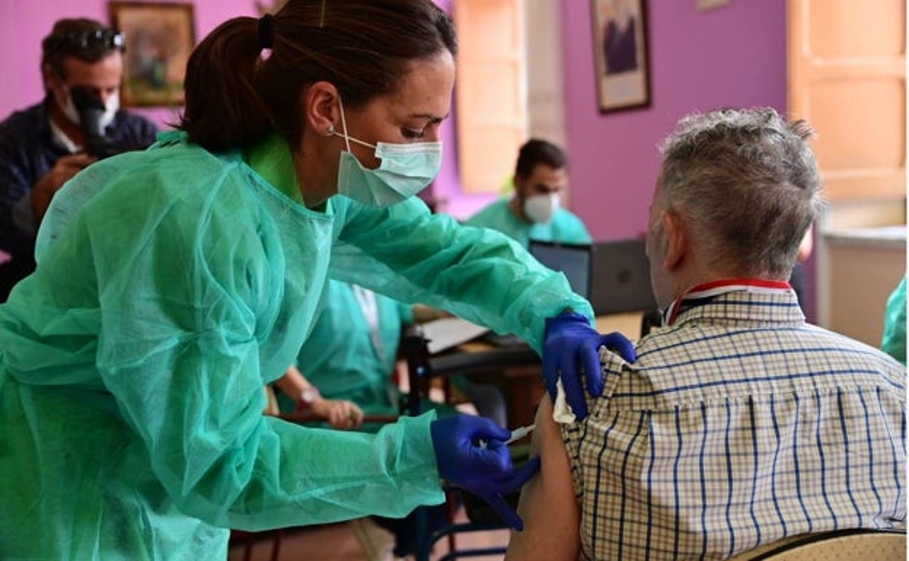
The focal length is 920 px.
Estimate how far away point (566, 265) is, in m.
2.451
